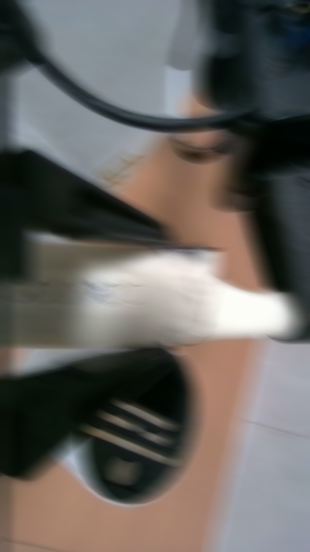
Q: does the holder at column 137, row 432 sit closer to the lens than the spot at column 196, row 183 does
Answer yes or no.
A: yes
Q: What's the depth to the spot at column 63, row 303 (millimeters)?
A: about 113 mm
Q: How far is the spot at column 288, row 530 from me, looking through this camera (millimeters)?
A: about 538 mm
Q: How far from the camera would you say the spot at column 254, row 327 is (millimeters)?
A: about 135 mm
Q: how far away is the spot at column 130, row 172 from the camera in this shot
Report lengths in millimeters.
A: about 598 mm
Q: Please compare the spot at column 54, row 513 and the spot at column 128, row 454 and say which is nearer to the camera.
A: the spot at column 128, row 454
